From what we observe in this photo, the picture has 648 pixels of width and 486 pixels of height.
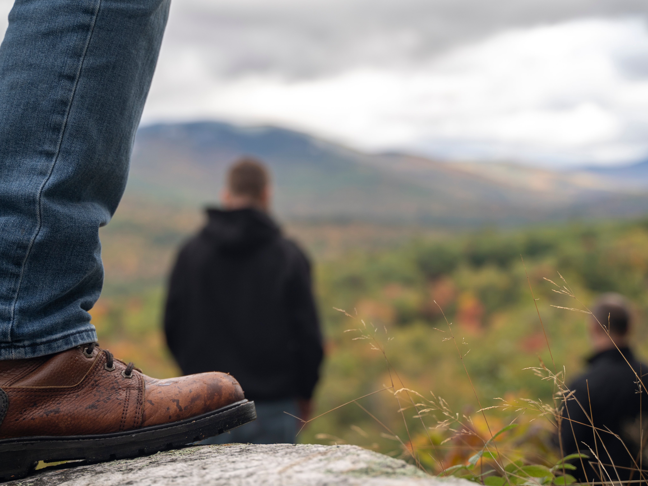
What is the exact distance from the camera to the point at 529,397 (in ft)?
4.86

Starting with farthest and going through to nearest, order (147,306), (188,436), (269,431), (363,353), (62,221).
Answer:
1. (147,306)
2. (363,353)
3. (269,431)
4. (188,436)
5. (62,221)

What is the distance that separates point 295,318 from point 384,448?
5.28ft

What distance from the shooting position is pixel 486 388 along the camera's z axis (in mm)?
16636

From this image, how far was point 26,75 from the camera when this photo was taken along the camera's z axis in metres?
1.08

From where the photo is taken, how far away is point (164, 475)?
3.61 ft

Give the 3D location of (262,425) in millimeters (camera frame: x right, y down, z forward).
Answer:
(-372, 1100, 3382)

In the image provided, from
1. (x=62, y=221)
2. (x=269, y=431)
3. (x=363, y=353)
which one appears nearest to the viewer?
(x=62, y=221)

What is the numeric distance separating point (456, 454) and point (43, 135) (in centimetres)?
182

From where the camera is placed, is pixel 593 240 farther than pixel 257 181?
Yes

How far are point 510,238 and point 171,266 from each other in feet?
140

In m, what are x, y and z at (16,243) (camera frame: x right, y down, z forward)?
(-0.58, 0.00, 1.04)

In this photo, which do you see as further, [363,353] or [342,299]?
[342,299]

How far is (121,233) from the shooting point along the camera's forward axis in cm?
7793

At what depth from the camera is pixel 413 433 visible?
3928 mm

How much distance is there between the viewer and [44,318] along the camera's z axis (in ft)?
3.65

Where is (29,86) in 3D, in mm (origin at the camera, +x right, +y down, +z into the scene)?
(-581, -308, 1074)

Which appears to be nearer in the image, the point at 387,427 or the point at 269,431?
the point at 387,427

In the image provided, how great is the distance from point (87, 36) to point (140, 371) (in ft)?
2.48

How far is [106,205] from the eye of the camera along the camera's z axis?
4.03 feet

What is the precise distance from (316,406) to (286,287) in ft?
56.1

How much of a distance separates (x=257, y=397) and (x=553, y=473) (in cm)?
230

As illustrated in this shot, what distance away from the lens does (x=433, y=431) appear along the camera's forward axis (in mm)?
1553
